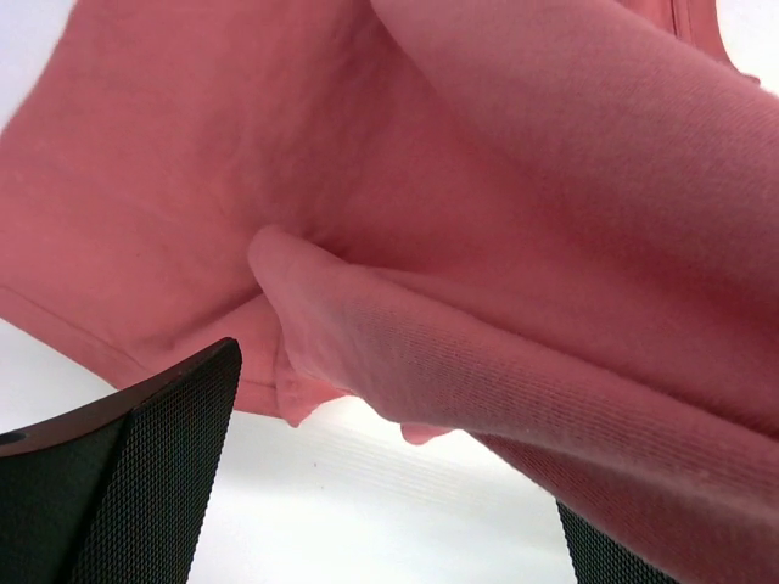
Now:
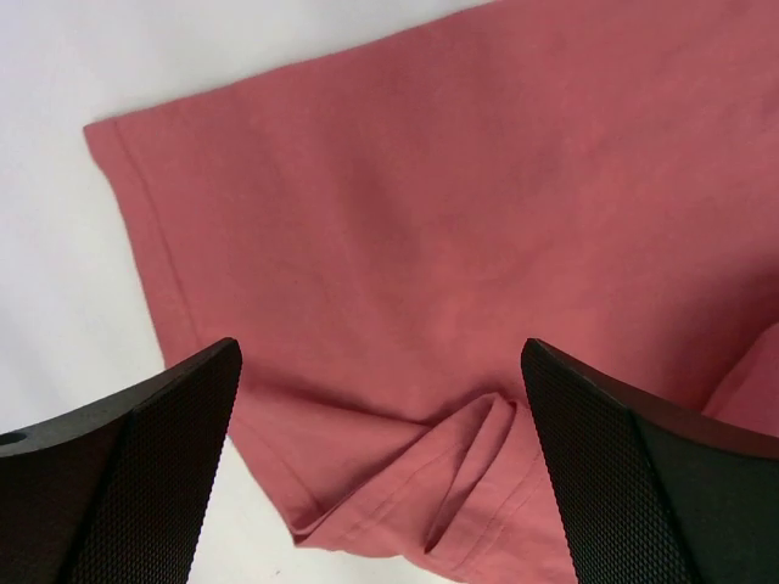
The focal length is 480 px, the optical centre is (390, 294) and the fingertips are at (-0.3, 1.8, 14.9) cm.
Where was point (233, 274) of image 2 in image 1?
[98, 285]
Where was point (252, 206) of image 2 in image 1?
[70, 232]
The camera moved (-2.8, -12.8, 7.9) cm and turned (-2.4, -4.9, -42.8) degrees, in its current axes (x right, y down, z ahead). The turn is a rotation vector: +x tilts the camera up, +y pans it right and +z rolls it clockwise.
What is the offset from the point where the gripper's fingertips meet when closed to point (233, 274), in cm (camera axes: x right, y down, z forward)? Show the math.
In image 1: (98, 285)
Lens distortion: small
Without the rotation = (98, 285) rotated by (2.4, 4.9, 42.8) degrees = (232, 92)
Disparity in y = 92 - 274 = -182 px
Pixels from centre = 92 - 294 = -202 px
Depth = (focal length * move down - pixels from centre * move ahead) / disparity = (480 * (-12.8) - (-202) * 7.9) / (-182) = (-6144 - (-1595.8)) / (-182) = -4548.2 / (-182) = 25.0 cm
Right of the camera = (x - centre x) * depth / focal length = (233 - 390) * 25.0 / 480 = -8.2 cm
Down from the camera = (y - centre y) * depth / focal length = (274 - 294) * 25.0 / 480 = -1.0 cm
From the fingertips = (right, down, depth) - fingertips = (-8.2, -1.0, 25.0) - (-0.3, 1.8, 14.9) = (-7.9, -2.8, 10.1) cm
Would the fingertips close on that exact spot? no
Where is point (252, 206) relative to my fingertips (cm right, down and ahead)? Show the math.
In image 1: (70, 232)
Lens distortion: small
Without the rotation = (70, 232) rotated by (2.4, 4.9, 42.8) degrees = (247, 35)
Disparity in y = 35 - 206 = -171 px
Pixels from centre = 35 - 294 = -259 px
Depth = (focal length * move down - pixels from centre * move ahead) / disparity = (480 * (-12.8) - (-259) * 7.9) / (-171) = (-6144 - (-2046.1)) / (-171) = -4097.9 / (-171) = 24.0 cm
Right of the camera = (x - centre x) * depth / focal length = (252 - 390) * 24.0 / 480 = -6.9 cm
Down from the camera = (y - centre y) * depth / focal length = (206 - 294) * 24.0 / 480 = -4.4 cm
From the fingertips = (right, down, depth) - fingertips = (-6.9, -4.4, 24.0) - (-0.3, 1.8, 14.9) = (-6.6, -6.2, 9.1) cm
Would the fingertips close on that exact spot? no
